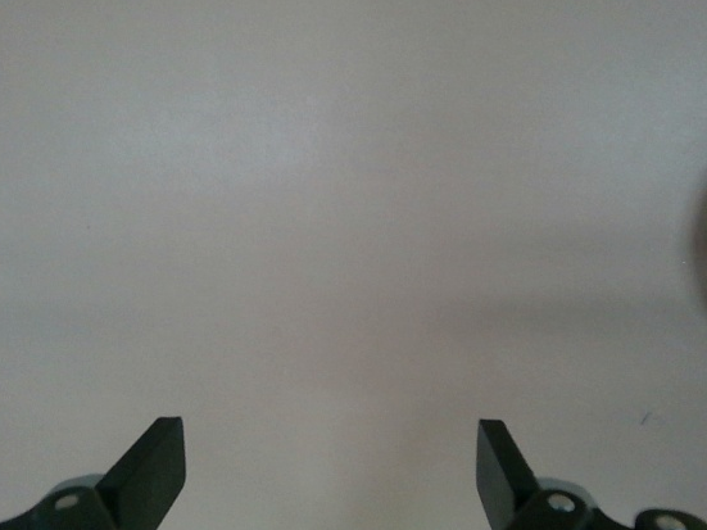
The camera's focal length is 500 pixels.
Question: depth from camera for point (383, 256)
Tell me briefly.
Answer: The camera is separated from point (383, 256) by 615 mm.

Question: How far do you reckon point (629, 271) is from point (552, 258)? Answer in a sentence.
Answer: In the real scene, point (629, 271) and point (552, 258) are separated by 94 mm, point to point.

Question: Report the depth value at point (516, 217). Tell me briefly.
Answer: The depth at point (516, 217) is 594 mm.

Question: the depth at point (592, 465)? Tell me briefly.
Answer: The camera sees point (592, 465) at a depth of 636 mm.

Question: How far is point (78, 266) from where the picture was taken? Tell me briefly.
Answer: In camera coordinates, point (78, 266) has a depth of 656 mm.

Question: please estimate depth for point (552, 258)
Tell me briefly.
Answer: The distance from the camera to point (552, 258) is 598 mm.

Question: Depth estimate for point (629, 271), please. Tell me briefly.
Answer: The depth at point (629, 271) is 593 mm.

